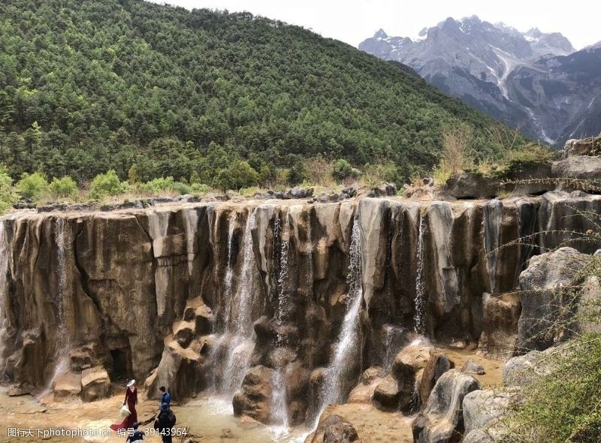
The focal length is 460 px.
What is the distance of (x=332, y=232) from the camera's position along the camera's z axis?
13.5m

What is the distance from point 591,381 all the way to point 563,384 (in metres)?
0.26

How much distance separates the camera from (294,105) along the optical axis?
5016cm

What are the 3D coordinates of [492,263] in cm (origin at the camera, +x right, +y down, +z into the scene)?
(466, 101, 1120)

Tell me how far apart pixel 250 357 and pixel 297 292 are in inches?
96.9

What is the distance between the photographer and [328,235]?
533 inches

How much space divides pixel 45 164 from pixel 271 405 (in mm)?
31103

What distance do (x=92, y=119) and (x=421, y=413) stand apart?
1671 inches

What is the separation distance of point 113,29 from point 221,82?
1963 centimetres

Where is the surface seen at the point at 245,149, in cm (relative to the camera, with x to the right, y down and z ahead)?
(-502, -659, 4197)

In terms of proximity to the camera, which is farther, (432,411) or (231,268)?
(231,268)

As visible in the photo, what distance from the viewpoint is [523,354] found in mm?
9016

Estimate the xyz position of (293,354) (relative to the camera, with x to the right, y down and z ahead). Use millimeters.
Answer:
(-208, 3868, 13461)

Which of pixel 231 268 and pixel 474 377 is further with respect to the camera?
pixel 231 268

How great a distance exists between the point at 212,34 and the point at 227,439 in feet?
223

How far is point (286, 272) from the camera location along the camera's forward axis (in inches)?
557

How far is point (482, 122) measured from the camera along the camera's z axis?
5391cm

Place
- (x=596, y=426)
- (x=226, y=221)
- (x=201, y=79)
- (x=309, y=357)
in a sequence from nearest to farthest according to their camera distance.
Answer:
(x=596, y=426)
(x=309, y=357)
(x=226, y=221)
(x=201, y=79)

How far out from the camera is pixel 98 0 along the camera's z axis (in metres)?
69.4

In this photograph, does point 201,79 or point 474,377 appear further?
point 201,79

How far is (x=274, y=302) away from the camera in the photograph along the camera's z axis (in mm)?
14320

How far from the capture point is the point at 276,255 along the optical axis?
1448cm

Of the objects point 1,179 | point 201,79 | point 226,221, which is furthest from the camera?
point 201,79
